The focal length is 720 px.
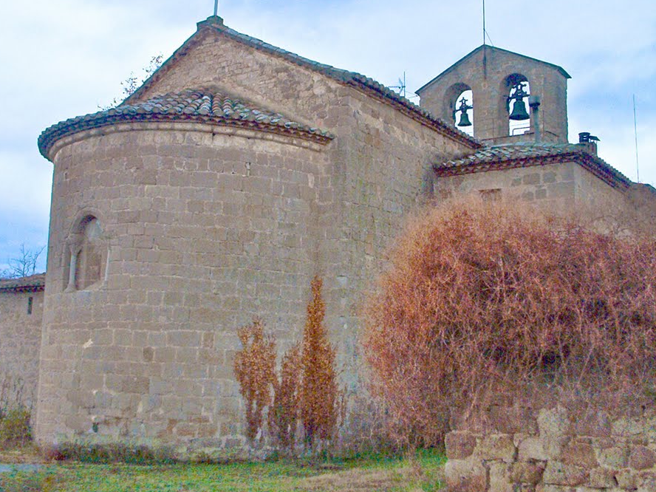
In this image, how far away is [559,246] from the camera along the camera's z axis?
5314 millimetres

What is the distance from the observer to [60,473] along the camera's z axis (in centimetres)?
841

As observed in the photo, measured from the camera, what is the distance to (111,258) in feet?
31.7

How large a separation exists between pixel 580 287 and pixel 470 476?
5.76 feet

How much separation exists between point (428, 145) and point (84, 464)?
782 centimetres

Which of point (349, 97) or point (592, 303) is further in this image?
point (349, 97)

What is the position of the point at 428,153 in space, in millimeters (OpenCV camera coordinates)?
(1804, -1674, 13085)

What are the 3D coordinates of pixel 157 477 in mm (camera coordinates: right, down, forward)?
(-1942, 2641, 8187)

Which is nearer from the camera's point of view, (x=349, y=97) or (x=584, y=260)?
(x=584, y=260)

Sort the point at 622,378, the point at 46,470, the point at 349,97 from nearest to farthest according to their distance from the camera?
the point at 622,378
the point at 46,470
the point at 349,97

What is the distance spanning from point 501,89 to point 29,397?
38.6 feet

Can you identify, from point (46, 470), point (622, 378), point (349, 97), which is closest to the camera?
point (622, 378)

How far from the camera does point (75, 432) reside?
9.50m

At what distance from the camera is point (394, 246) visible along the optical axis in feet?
35.2

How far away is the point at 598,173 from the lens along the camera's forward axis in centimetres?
1324

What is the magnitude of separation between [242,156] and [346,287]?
7.86 ft

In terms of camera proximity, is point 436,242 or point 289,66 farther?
point 289,66

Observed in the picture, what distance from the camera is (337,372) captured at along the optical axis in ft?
33.5

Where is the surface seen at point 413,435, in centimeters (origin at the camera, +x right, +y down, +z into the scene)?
(89, 197, 755)

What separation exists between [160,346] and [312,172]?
334 cm

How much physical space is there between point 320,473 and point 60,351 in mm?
4068

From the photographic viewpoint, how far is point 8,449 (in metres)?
10.9

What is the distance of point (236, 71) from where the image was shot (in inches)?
484
